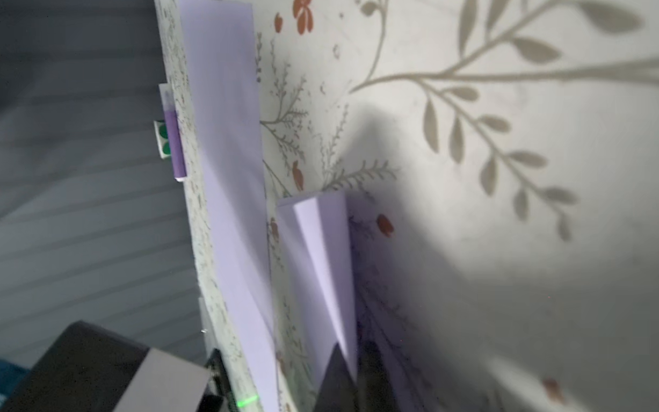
measured depth of pixel 223,326 - 50 cm
pixel 406,218 distance from pixel 396,293 - 2 cm
distance pixel 223,326 to pixel 327,54 - 46 cm
farther from camera (pixel 396,293 vs pixel 230,288) - pixel 230,288
pixel 406,218 or pixel 53,67 in front - pixel 406,218
foreground pick, pixel 327,54 vs pixel 493,312 - pixel 493,312
distance pixel 230,288 to pixel 493,312 - 35 cm
